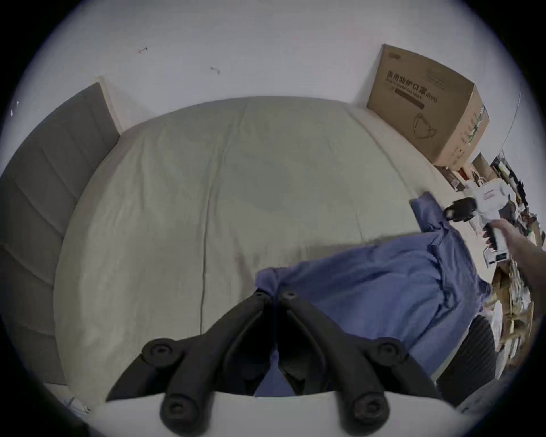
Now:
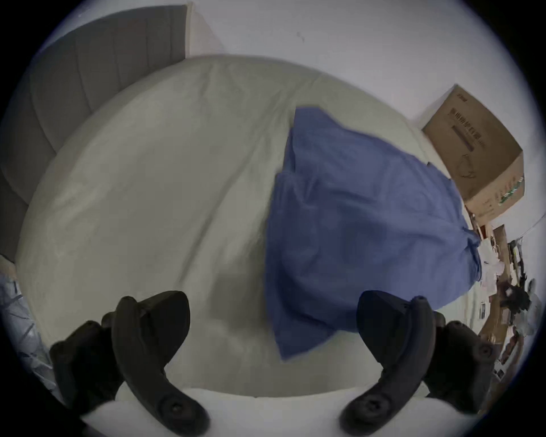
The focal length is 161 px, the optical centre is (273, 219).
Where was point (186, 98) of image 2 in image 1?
[134, 210]
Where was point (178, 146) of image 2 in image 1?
[151, 277]
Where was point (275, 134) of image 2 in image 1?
[215, 235]
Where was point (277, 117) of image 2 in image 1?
[212, 208]
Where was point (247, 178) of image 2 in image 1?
[209, 294]
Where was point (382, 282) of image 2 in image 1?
hidden
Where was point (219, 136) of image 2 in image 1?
[175, 258]
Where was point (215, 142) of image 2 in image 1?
[174, 265]
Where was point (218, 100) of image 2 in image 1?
[159, 205]
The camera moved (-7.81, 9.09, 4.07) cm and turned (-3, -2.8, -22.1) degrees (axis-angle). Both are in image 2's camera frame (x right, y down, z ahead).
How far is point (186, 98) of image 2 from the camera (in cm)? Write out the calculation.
Match in image 1: (134, 210)
Lens distortion: too large to triangulate
Estimated depth ≈ 21.3 cm
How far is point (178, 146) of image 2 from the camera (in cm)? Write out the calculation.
Match in image 1: (151, 277)
Lens distortion: too large to triangulate
Estimated depth ≈ 15.7 cm
